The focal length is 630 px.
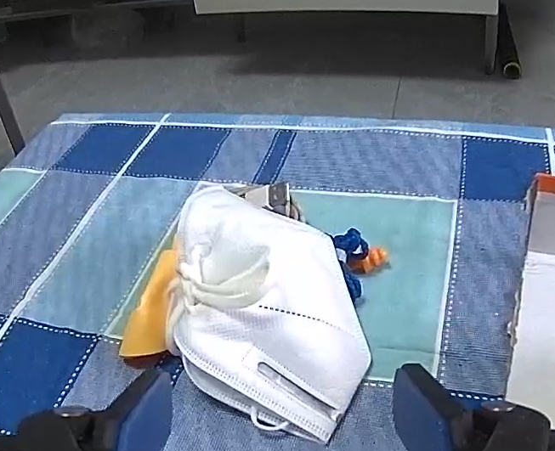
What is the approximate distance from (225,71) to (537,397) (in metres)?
1.254

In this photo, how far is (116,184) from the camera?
0.424m

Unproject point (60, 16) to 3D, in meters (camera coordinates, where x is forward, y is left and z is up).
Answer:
(1.580, 0.585, 0.564)

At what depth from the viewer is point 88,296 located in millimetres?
341

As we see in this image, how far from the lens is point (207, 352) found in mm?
263

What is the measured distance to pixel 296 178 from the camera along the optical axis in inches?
16.03

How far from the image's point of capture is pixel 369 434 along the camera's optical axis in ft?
0.835

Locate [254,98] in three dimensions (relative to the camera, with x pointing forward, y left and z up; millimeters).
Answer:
(1305, 48, 265)

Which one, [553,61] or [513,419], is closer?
[513,419]

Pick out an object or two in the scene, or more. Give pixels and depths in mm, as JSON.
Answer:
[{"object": "white face mask", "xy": [267, 312], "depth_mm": 266}]

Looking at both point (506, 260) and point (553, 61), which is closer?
point (506, 260)

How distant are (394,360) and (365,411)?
1.21 inches

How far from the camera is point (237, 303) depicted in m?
0.260

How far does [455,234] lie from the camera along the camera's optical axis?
0.343 metres

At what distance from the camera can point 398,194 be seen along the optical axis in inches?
14.98

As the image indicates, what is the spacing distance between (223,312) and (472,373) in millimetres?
114

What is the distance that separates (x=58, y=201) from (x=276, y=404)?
0.237m
